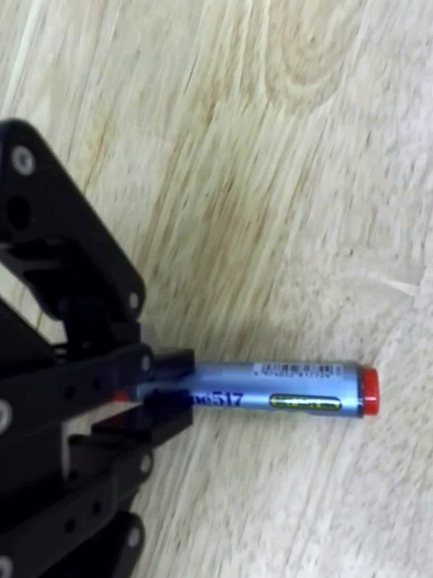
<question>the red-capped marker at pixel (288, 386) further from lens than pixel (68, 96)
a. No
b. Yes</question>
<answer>a. No</answer>
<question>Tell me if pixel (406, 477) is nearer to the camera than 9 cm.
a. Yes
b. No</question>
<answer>b. No</answer>
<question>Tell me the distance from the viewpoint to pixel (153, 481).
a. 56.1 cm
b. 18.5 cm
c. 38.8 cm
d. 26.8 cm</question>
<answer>b. 18.5 cm</answer>
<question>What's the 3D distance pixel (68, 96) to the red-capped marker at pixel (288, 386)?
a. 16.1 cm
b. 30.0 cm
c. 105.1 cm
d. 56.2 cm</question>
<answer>a. 16.1 cm</answer>
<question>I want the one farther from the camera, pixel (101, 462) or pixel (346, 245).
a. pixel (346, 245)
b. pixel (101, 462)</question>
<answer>a. pixel (346, 245)</answer>
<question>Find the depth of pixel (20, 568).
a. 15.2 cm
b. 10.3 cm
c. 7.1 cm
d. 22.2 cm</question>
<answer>c. 7.1 cm</answer>
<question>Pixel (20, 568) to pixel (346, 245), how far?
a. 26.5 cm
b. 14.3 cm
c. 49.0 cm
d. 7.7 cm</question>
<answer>b. 14.3 cm</answer>
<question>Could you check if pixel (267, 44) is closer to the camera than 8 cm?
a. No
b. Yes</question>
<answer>a. No</answer>
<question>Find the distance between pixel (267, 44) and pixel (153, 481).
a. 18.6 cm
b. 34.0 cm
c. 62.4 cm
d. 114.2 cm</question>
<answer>a. 18.6 cm</answer>
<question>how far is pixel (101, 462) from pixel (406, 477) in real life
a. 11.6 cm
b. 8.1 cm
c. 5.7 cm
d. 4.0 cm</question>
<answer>a. 11.6 cm</answer>
